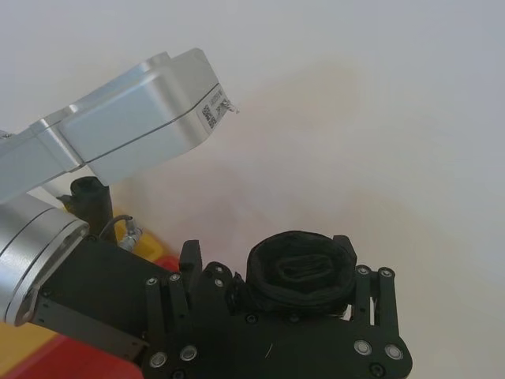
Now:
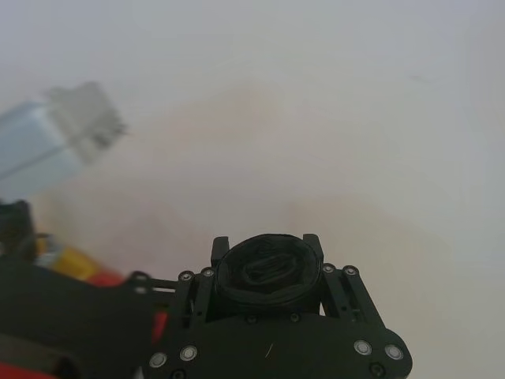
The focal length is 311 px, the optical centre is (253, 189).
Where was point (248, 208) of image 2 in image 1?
[331, 201]
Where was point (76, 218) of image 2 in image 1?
[151, 201]
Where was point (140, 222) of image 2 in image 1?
[211, 209]
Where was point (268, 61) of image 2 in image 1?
[372, 33]
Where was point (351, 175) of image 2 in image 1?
[466, 170]
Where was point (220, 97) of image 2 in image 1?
[310, 78]
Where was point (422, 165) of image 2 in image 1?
out of view
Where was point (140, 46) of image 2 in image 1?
[225, 24]
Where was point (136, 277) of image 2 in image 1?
[216, 268]
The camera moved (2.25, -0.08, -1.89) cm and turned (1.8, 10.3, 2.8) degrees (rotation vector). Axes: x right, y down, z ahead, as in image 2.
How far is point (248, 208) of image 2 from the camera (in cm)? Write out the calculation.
Match in image 1: (331, 201)
Lens distortion: small
Corrected for the turn = (331, 201) rotated by (-1.8, -10.3, -2.8) degrees = (274, 208)
Shift in x = 274 - 248 = 26 px
Pixels from centre = 274 - 253 = 21 px
Depth = (focal length * move right - pixels from centre * move ahead) / shift = (311 * 2.25 - 21 * (-1.89)) / 26 = (699.75 - (-39.69)) / 26 = 739.44 / 26 = 28.4 cm
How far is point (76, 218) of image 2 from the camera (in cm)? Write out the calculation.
Match in image 1: (151, 201)
Lens distortion: small
Corrected for the turn = (151, 201) rotated by (-1.8, -10.3, -2.8) degrees = (85, 219)
Shift in x = 85 - 76 = 9 px, too small to triangulate
Estimated depth ~ 40.5 cm
